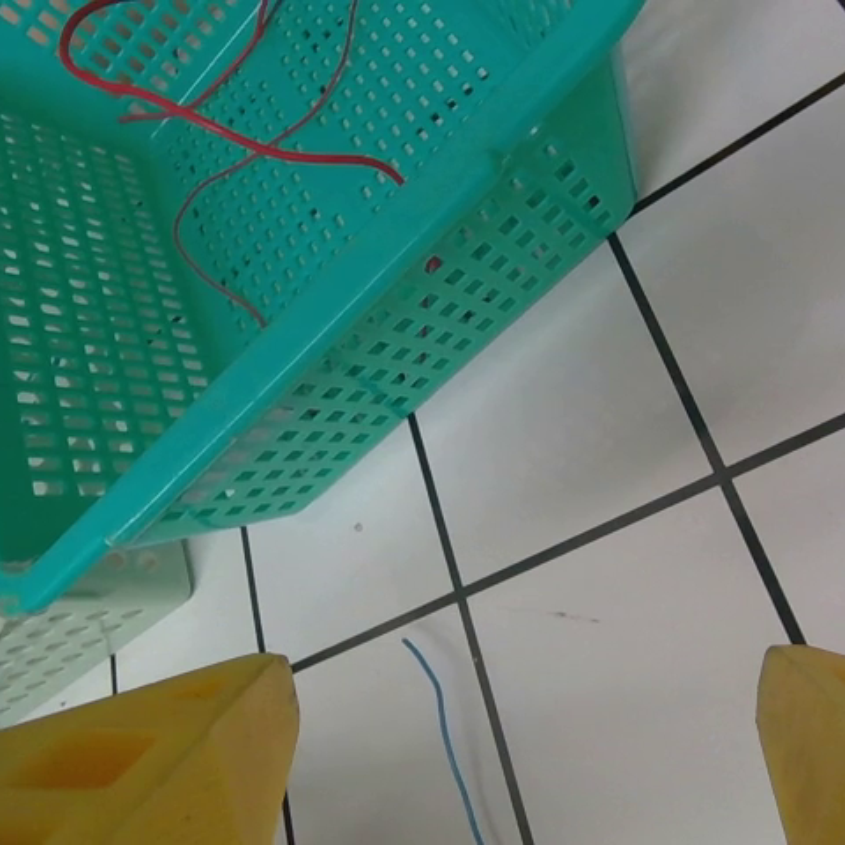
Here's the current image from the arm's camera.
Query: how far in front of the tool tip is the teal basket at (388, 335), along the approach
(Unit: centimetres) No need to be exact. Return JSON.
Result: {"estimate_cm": 13}
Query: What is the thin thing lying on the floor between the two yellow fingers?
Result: It is a piece of blue wire or cord.
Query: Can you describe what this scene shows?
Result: A teal plastic basket with red wires in it sits on a white tiled floor with dark grout lines, and part of a pale basket shows at the left edge. A thin blue wire lies on the tiles. Two yellow gripper fingers reach in from the bottom corners.
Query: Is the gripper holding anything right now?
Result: No, its fingers are open and empty.
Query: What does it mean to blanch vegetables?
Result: Boil them briefly, then cool them in ice water.
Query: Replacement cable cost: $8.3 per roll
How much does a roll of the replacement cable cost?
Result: $8.3 per roll
